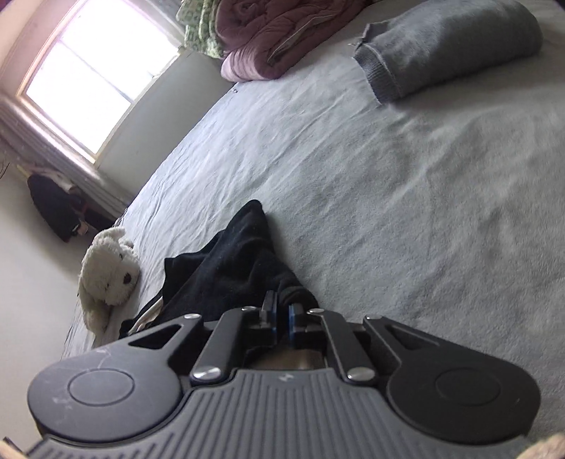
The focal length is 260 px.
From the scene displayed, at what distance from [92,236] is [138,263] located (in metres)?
2.280

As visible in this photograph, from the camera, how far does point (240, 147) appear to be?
0.433 m

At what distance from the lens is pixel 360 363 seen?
0.060m

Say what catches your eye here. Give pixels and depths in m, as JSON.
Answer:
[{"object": "grey pillow", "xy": [448, 45], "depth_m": 0.145}]

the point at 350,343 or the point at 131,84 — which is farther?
the point at 131,84

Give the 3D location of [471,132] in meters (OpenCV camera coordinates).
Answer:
(0.131, -0.070, 0.138)

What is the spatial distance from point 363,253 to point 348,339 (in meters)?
0.089

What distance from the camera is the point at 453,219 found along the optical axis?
0.403 feet

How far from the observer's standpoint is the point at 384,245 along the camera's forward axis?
148 mm

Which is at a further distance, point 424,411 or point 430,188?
point 430,188

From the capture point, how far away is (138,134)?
6.612 feet

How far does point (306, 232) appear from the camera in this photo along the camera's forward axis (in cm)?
20.0

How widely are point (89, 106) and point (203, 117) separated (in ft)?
5.797

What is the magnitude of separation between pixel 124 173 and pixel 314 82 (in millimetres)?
2392

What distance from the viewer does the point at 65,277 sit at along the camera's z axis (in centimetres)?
169.7

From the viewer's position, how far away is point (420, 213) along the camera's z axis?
141 mm

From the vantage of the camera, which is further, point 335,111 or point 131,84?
point 131,84

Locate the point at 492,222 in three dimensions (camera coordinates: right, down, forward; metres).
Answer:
(0.108, -0.006, 0.104)
